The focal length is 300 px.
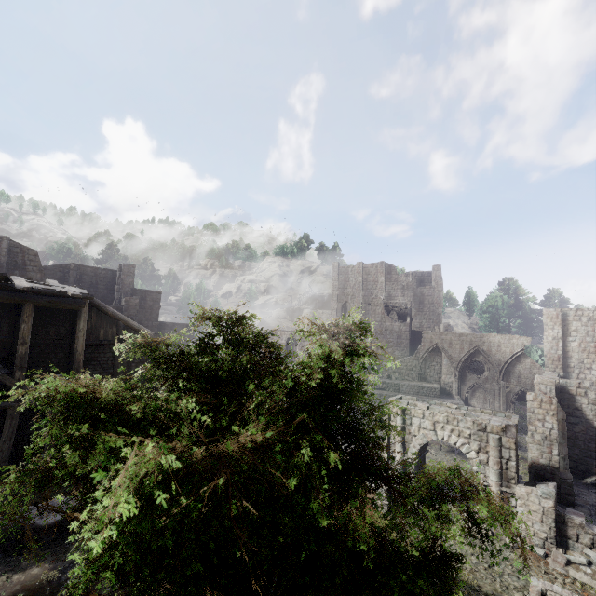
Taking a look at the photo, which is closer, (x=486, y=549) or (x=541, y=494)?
(x=486, y=549)

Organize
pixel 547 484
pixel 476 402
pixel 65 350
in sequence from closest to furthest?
pixel 547 484
pixel 65 350
pixel 476 402

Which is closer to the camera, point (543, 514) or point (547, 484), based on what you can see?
point (543, 514)

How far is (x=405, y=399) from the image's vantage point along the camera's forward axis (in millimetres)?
18812

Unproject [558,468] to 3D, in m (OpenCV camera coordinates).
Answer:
(13.85, 9.09, 15.86)

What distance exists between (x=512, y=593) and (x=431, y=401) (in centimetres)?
858

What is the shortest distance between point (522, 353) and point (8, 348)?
4040cm

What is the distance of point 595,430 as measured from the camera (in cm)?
1898

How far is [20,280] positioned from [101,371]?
680 centimetres

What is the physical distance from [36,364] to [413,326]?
51960mm

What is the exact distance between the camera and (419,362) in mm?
35188

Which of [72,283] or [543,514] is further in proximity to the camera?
[72,283]

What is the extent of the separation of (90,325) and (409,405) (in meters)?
19.6

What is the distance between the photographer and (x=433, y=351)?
34.7 meters

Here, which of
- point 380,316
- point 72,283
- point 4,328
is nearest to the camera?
point 4,328

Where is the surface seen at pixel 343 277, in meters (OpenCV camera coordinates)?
(9.22, -4.09, 60.81)

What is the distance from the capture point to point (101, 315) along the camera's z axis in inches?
738

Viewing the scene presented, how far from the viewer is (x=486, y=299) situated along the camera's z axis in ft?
210

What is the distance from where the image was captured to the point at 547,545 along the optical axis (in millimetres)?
12398

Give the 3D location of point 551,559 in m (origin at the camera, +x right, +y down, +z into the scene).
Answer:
(10.11, 10.41, 11.88)

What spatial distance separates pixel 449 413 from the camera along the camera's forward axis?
15.6 metres

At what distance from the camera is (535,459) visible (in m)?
16.5

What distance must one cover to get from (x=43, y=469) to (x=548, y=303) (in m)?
95.0
